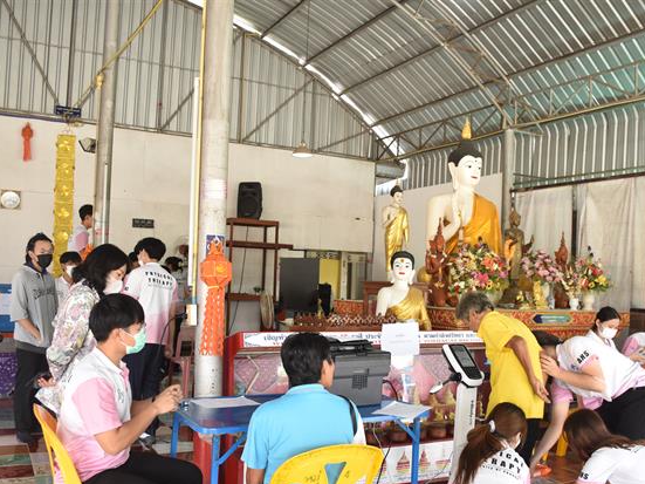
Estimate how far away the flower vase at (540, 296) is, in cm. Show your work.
Edges: (540, 281), (540, 309)
True size ~ 28.7 cm
Size in pixels = 309 - 281 = 28 px
Focal length ~ 680 px
Distance = focal length * true size / size in pixels = 680 * 28.7 / 28 = 697.0 cm
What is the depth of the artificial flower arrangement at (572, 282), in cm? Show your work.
Edges: (569, 262), (572, 298)
True size ~ 38.0 cm
Size in pixels = sqrt((572 - 569)**2 + (298 - 262)**2) = 36 px
Distance = focal length * true size / size in pixels = 680 * 38.0 / 36 = 717.8 cm
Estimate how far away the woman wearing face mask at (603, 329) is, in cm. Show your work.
Edges: (615, 309), (600, 341)
True size ~ 22.1 cm
Size in pixels = sqrt((615 - 600)**2 + (341 - 309)**2) = 35 px
Distance = focal length * true size / size in pixels = 680 * 22.1 / 35 = 429.4 cm
